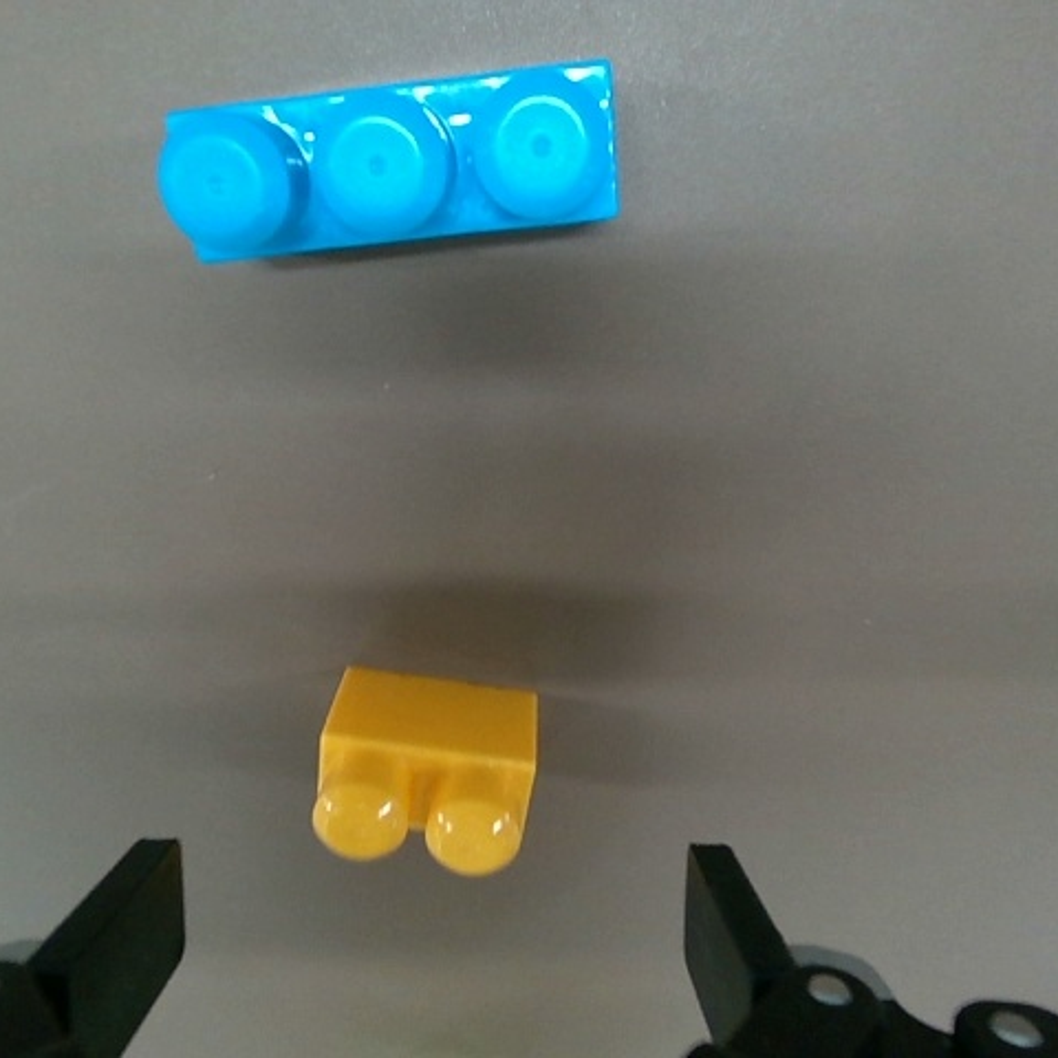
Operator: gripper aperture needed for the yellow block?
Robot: 6.2 centimeters
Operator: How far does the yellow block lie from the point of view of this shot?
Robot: 24.3 centimeters
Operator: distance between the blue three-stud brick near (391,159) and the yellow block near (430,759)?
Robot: 15.7 centimeters
